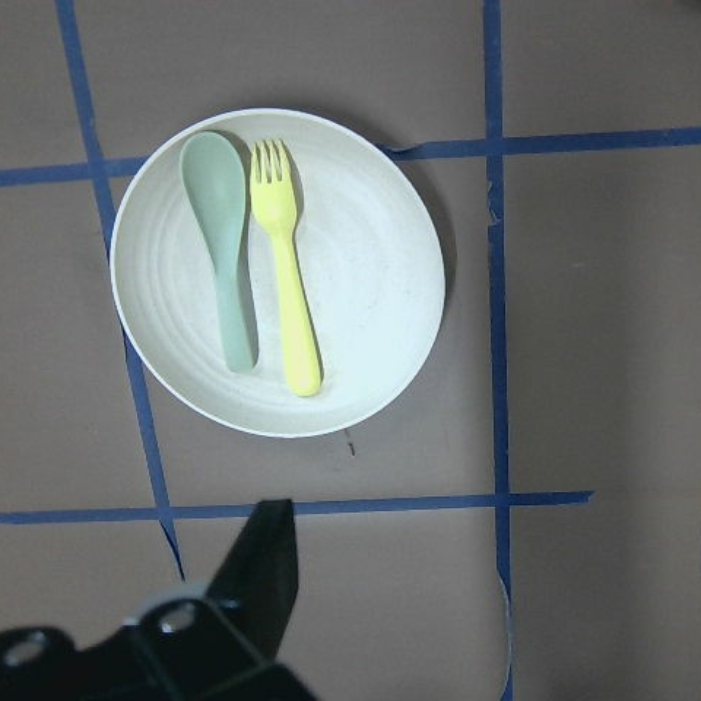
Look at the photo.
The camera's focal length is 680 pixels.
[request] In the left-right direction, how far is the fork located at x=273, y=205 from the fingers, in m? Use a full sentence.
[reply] Seen from the wrist camera, the fork located at x=273, y=205 is offset from the fingertips by 0.120 meters left.
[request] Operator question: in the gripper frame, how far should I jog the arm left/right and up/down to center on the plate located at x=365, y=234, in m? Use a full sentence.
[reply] Aligning the claw with the plate located at x=365, y=234 in the tool frame takes 0.069 meters left and 0.053 meters up.
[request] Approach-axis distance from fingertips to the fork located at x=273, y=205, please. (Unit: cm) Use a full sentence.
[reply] The along-axis distance from the fingertips to the fork located at x=273, y=205 works out to 25.6 centimeters.
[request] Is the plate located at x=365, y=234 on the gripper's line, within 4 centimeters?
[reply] No.
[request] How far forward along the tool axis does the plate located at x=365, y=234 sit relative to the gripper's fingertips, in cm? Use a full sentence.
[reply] Along the gripper's pointing direction, the plate located at x=365, y=234 lies ahead of the fingertips by 27.3 centimeters.
